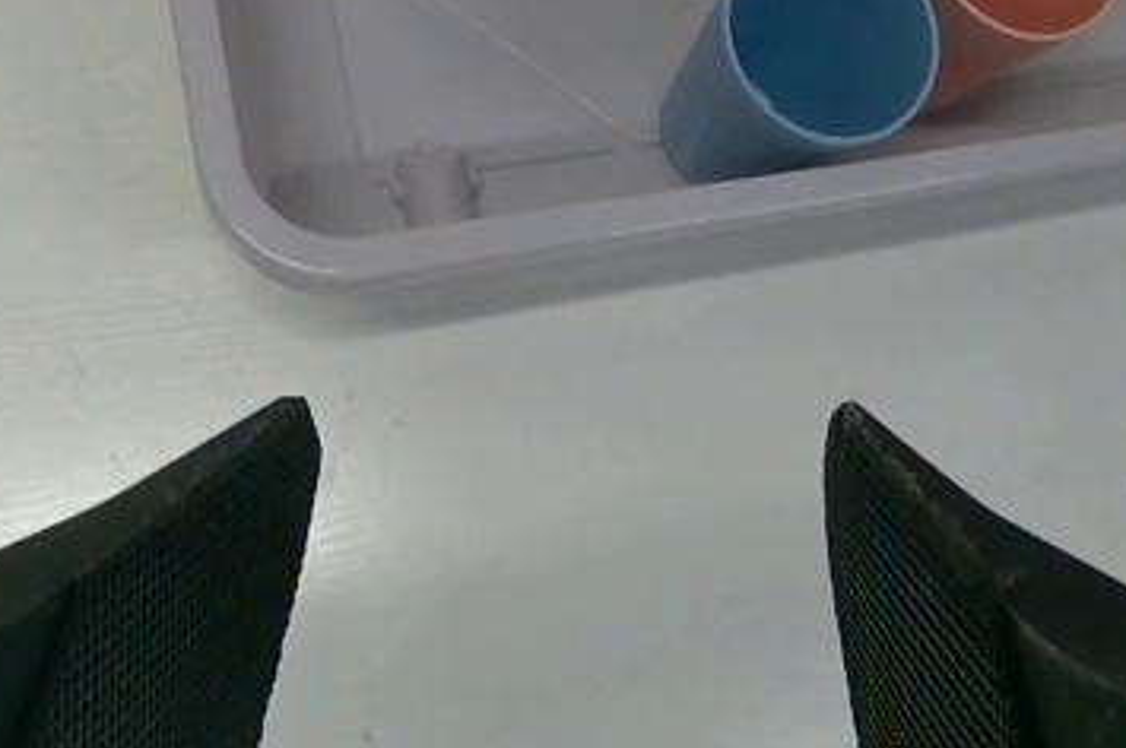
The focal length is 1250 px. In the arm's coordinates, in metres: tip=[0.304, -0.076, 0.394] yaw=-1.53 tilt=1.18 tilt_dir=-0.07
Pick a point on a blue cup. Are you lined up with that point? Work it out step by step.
Blue cup: pixel (813, 61)
Going straight down, the gripper lands at: (373, 577)
Gap right in the image ≈ 0.170 m
Gap up in the image ≈ 0.216 m
Image right, in the arm's axes = (cos(yaw), sin(yaw)) = (cos(-1.53), sin(-1.53)) = (0.041, -0.999)
Image up, in the arm's axes = (-sin(yaw), cos(yaw)) = (0.999, 0.041)
Move = gap right · image right + gap up · image up = 0.170 · (0.041, -0.999) + 0.216 · (0.999, 0.041) = (0.223, -0.161) m
Target = tip + move = (0.304, -0.076) + (0.223, -0.161) = (0.527, -0.237) m
Length of the move = √(0.223² + (-0.161)²) = 0.275 m
Lined up (within 0.02 m)? 0.275 ≥ 0.02, so no
